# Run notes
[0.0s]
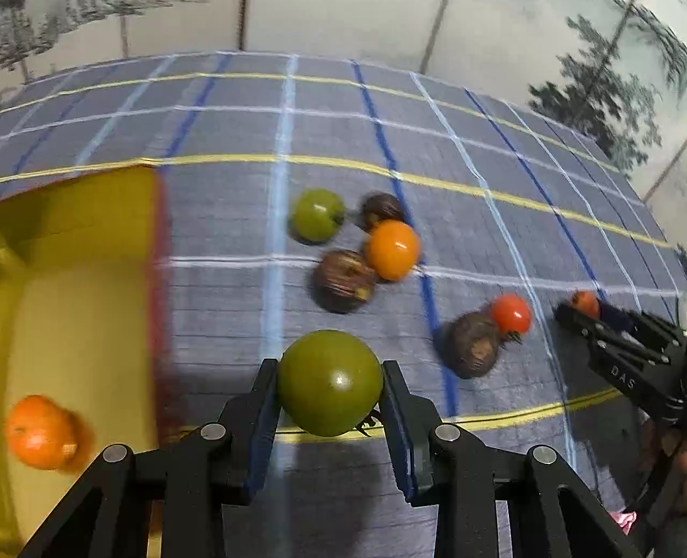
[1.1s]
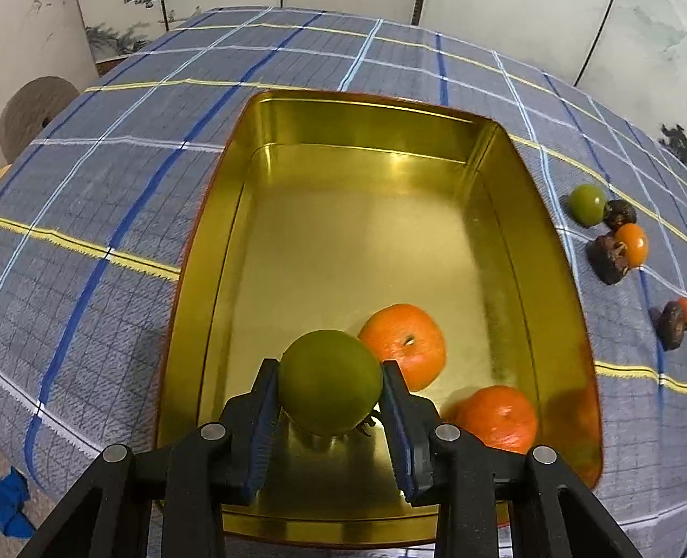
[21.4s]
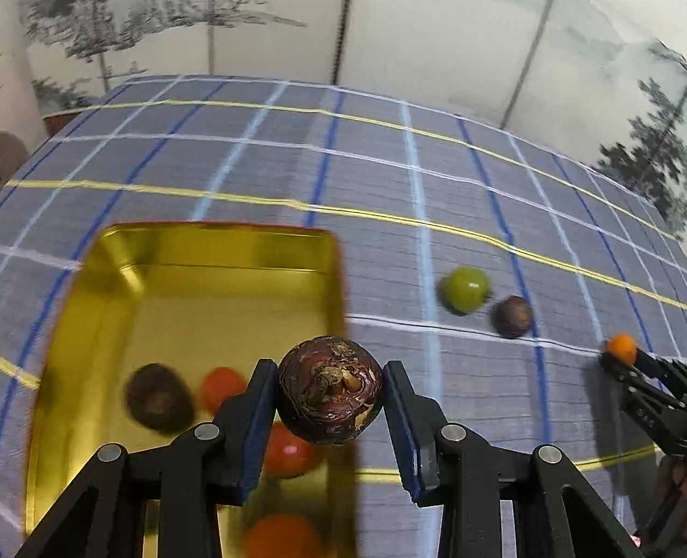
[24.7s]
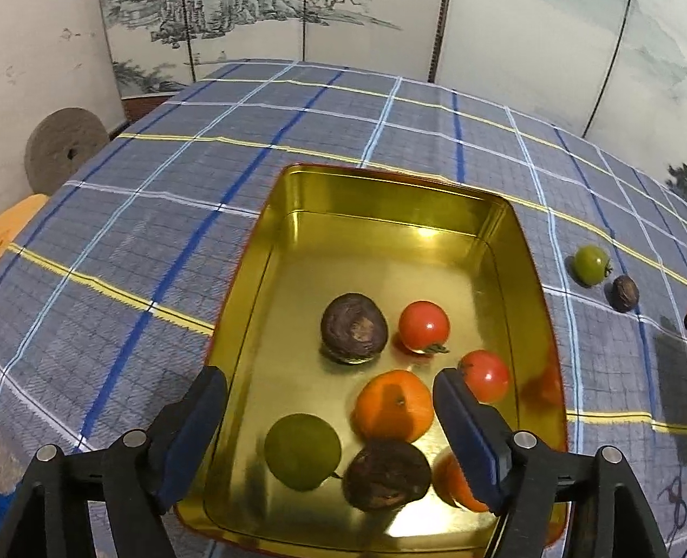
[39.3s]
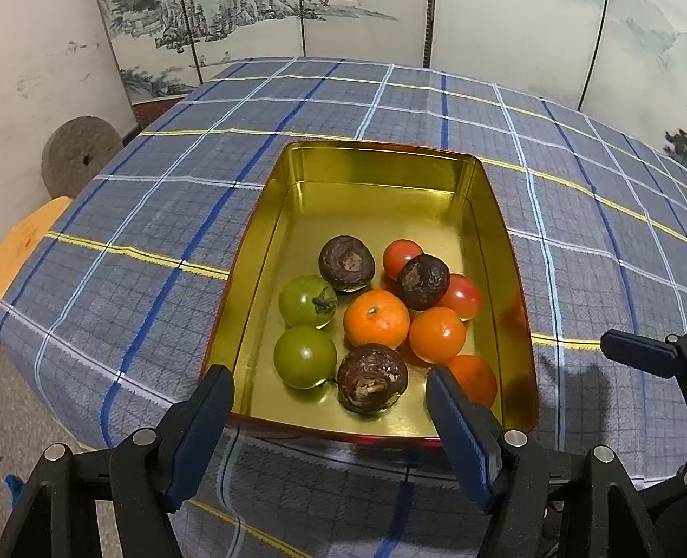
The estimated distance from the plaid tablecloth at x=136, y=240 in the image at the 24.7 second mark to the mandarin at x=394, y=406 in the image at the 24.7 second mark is 24 centimetres.
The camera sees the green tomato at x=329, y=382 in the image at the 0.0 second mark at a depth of 10 centimetres.
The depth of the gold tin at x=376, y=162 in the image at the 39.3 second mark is 29 centimetres.
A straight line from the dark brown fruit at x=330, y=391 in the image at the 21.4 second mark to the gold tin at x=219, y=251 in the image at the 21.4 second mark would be 17 centimetres long.
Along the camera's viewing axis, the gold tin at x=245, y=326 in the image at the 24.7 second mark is 20 centimetres out.
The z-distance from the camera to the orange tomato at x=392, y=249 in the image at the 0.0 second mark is 20 centimetres.
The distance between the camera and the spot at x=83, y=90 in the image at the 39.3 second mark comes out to 102 centimetres.
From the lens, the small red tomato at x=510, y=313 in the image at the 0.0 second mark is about 20 centimetres away.
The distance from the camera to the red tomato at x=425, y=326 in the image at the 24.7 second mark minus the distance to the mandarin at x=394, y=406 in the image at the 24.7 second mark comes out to 4 centimetres.
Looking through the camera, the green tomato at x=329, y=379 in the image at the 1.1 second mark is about 10 centimetres away.
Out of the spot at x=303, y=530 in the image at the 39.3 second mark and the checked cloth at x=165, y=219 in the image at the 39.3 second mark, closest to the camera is the spot at x=303, y=530 in the image at the 39.3 second mark.
